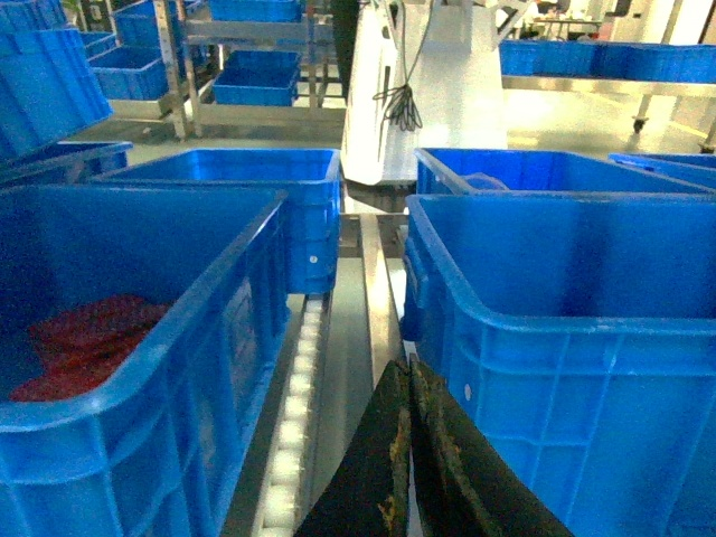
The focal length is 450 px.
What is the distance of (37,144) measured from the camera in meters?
0.683

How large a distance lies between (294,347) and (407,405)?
46.5 centimetres

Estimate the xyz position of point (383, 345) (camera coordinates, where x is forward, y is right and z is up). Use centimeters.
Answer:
(49.4, 1.5, -7.1)

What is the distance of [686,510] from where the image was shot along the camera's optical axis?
28.4 cm

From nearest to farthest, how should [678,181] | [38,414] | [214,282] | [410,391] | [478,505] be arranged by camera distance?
1. [478,505]
2. [410,391]
3. [38,414]
4. [214,282]
5. [678,181]

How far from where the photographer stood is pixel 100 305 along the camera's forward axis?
54.1 centimetres

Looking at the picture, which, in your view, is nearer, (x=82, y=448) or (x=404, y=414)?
(x=404, y=414)

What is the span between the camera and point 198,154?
0.932 m

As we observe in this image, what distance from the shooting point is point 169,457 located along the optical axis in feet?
0.714

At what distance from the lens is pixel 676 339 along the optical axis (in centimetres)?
23.0

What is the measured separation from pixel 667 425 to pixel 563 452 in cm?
6.0

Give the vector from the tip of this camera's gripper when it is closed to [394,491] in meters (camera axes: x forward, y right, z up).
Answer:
(-0.032, -0.005, -0.009)

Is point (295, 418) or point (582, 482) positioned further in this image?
point (295, 418)

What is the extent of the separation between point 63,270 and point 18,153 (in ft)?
0.718

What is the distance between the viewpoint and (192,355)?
0.824ft

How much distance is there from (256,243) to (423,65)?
107.2 centimetres

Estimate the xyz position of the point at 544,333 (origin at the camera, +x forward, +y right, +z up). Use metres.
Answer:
(0.224, 0.086, -0.027)

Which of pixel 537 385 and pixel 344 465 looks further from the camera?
pixel 537 385

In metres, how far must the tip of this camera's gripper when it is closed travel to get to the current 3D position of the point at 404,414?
0.020

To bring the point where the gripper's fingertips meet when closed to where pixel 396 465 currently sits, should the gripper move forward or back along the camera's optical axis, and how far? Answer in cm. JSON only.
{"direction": "back", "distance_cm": 2.9}

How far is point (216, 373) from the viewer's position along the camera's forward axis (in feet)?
0.987

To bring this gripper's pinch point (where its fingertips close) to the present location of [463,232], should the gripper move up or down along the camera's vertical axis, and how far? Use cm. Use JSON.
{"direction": "up", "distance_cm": 8.0}

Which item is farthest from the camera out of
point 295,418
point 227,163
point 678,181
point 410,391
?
point 227,163

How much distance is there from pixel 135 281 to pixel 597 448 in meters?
0.547

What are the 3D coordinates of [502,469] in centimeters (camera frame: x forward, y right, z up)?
(6.9, 2.0, -2.9)

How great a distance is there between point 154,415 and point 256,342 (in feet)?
0.730

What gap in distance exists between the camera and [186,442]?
0.247m
